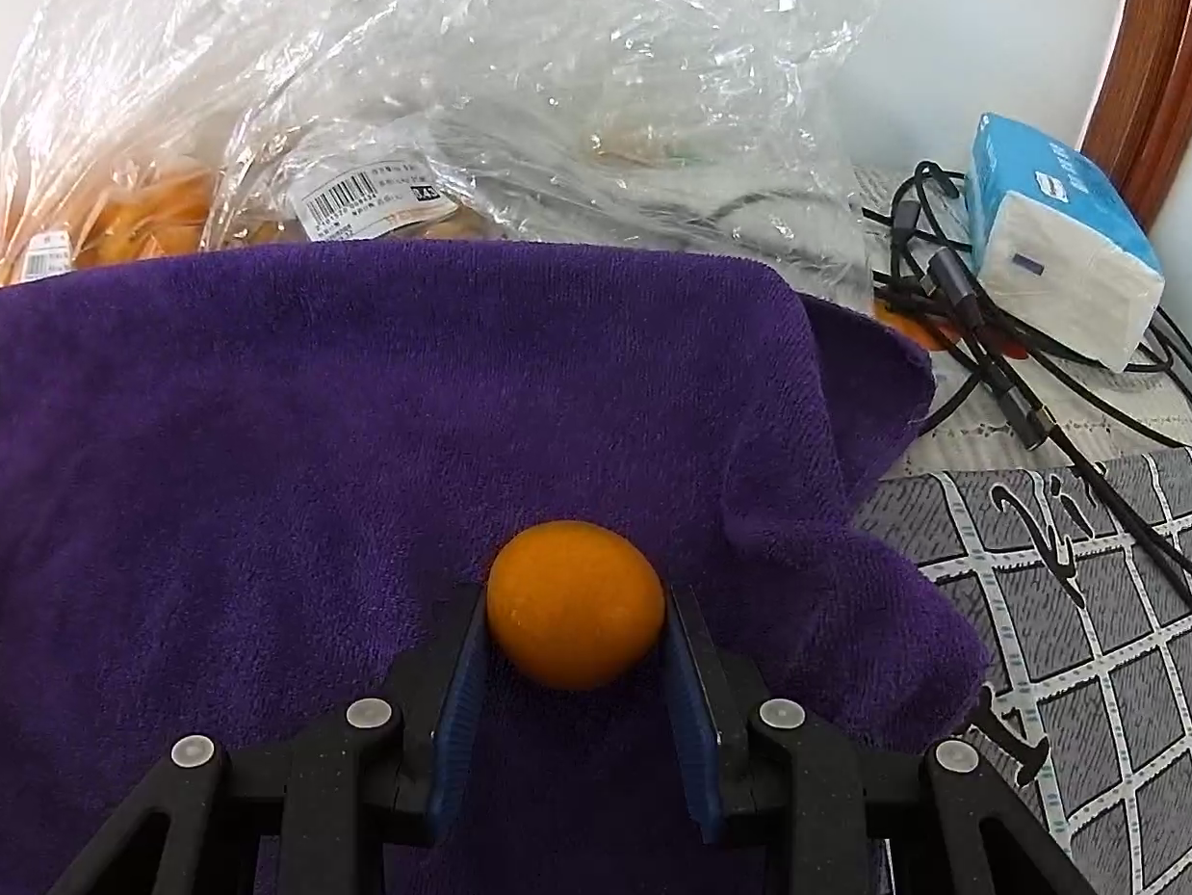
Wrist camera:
Carrying the purple towel @ x=234, y=466 to the yellow fruit @ x=576, y=601 means a horizontal move to the right in the frame.
For the yellow fruit @ x=576, y=601 versus the purple towel @ x=234, y=466 in the camera frame, the vertical direction is down.
toward the yellow fruit @ x=576, y=601, the camera-relative depth direction for the purple towel @ x=234, y=466: closer
